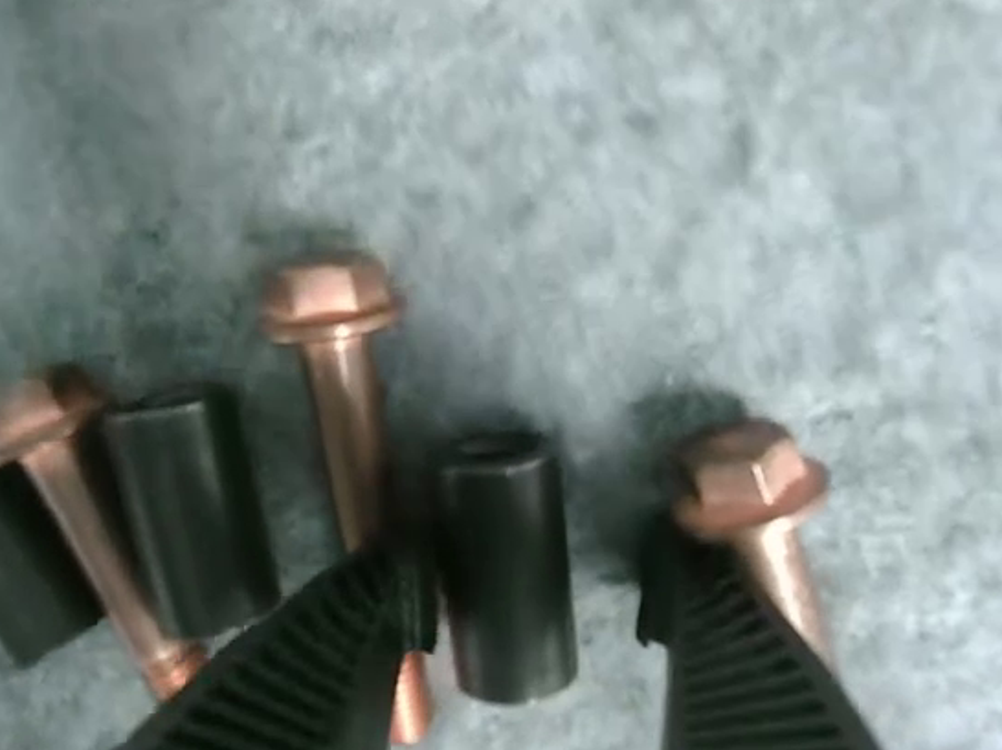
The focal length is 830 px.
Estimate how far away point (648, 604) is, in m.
0.106
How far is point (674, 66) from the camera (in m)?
0.090
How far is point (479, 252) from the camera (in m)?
0.098
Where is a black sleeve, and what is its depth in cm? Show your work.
Pixel: (505, 565)
Edge pixels: (489, 428), (510, 703)
Size in the image = sqrt((510 - 489)^2 + (703 - 428)^2) = 276 px
True size ≈ 3.5 cm
Distance from the camera = focal length * true size / size in the image = 830 * 3.5 / 276 = 10.5 cm
